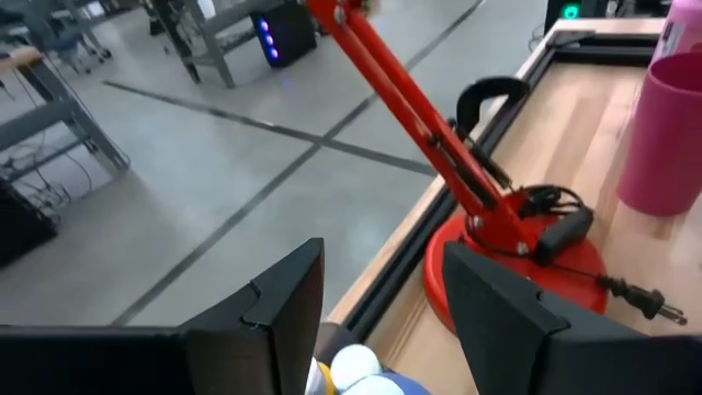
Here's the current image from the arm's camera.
Prompt: Quick one: in the hand's frame, is the pink paint bottle up or down from the tool line, and how far? Round it.
Response: Up 9 cm

Prompt: Please say distance from gripper finger tip until the red cup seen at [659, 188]. Round it.
Response: 34 cm

Prompt: State the lateral offset of the pink paint bottle with respect to the gripper tips. Round it.
Response: Right 31 cm

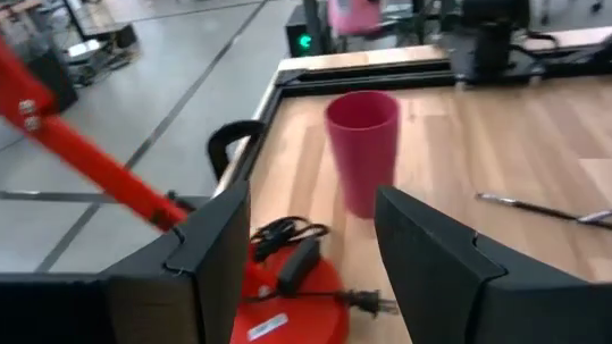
Prompt: Please say distance from gripper finger tip until the red cup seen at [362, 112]. Round it.
Response: 32 cm

